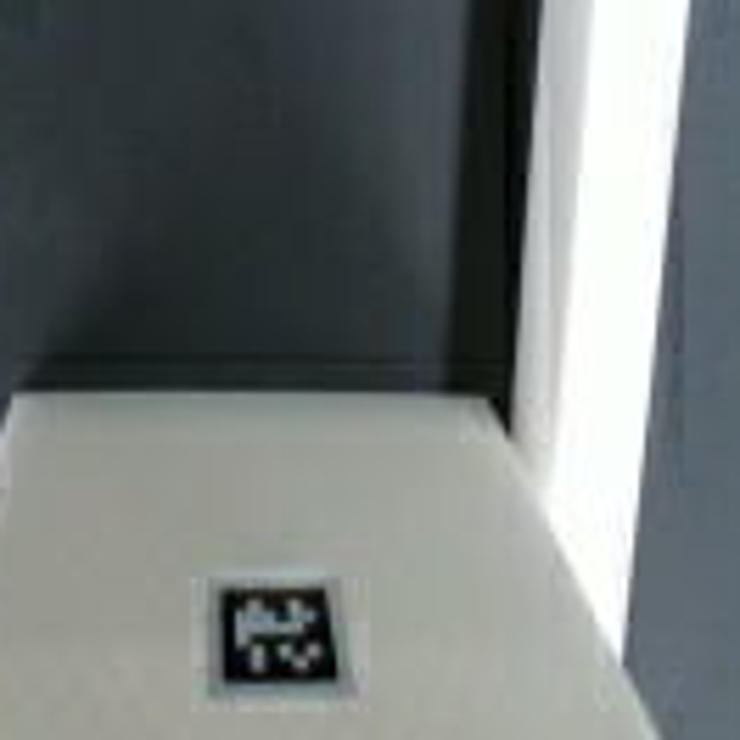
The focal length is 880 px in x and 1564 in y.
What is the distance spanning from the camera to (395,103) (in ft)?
0.71

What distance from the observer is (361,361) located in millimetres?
226

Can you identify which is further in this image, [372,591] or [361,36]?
[361,36]

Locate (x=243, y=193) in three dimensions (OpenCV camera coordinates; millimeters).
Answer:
(-31, -24, 213)

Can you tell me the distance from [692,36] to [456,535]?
0.384 ft

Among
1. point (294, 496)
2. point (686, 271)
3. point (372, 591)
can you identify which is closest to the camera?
point (372, 591)

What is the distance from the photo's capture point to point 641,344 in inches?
7.99

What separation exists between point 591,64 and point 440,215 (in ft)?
0.15

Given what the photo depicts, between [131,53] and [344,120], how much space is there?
5.1 centimetres

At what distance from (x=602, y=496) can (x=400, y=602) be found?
0.293 ft

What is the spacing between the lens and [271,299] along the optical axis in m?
0.22

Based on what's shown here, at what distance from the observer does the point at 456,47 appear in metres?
0.22

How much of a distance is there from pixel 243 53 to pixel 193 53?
1.2 centimetres

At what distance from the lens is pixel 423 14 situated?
214 mm

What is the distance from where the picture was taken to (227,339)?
8.61 inches

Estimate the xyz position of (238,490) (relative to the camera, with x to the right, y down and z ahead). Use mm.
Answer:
(-23, 12, 155)

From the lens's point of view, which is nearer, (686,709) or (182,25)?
(182,25)

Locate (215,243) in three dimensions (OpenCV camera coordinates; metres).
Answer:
(-0.038, -0.017, 0.214)

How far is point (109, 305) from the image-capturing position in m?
0.21

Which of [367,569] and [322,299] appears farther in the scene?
[322,299]

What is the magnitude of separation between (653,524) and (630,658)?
0.02 meters

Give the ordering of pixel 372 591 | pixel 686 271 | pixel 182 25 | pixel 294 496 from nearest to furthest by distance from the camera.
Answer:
1. pixel 372 591
2. pixel 294 496
3. pixel 182 25
4. pixel 686 271

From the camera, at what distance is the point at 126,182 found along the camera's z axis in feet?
0.68
